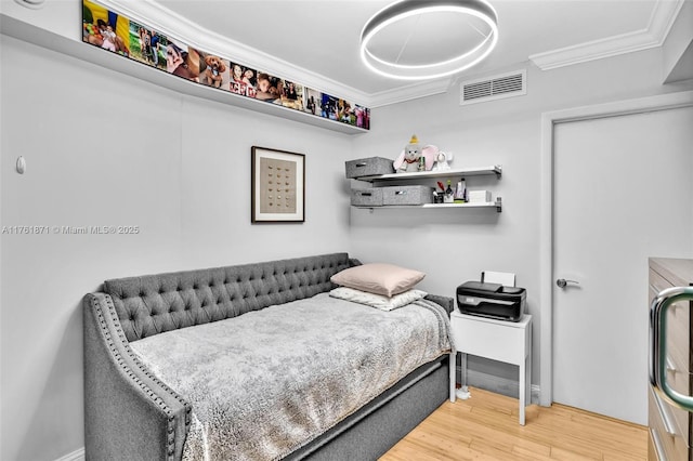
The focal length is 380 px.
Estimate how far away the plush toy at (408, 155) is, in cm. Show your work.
Edges: (418, 138), (397, 170)
Actual size ≈ 34.3 cm
Size in the image = √((418 − 397)² + (170 − 138)²) = 38 px
Distance = focal length × actual size / size in the image = 380 × 34.3 / 38 = 343.0 cm
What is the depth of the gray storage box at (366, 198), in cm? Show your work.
Edges: (350, 197), (382, 197)
Actual size ≈ 30.3 cm
Size in the image = 382 − 350 = 32 px
Distance = focal length × actual size / size in the image = 380 × 30.3 / 32 = 359.8 cm
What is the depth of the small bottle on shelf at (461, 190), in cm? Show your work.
Edges: (461, 177), (461, 203)
Actual size ≈ 20.6 cm
Size in the image = 203 − 177 = 26 px
Distance = focal length × actual size / size in the image = 380 × 20.6 / 26 = 301.1 cm
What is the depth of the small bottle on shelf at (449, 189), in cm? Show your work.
Edges: (449, 179), (448, 203)
Actual size ≈ 19.8 cm
Size in the image = √((449 − 448)² + (203 − 179)²) = 24 px
Distance = focal length × actual size / size in the image = 380 × 19.8 / 24 = 313.5 cm
